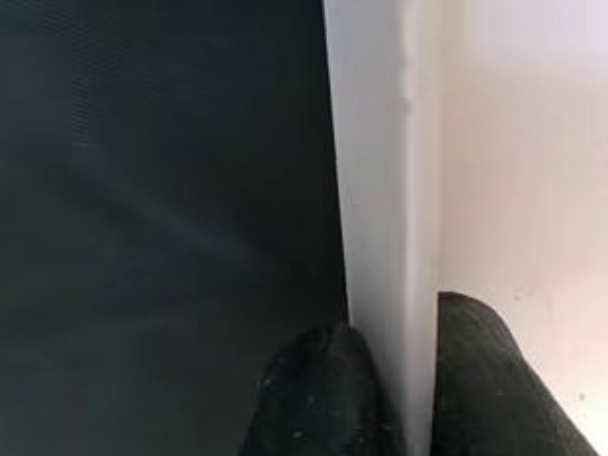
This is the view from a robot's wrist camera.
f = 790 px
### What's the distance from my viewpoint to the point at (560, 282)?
Depth: 5.2 in.

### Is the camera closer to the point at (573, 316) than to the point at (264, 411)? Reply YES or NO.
NO

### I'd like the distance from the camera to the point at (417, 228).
The depth is 2.8 in.

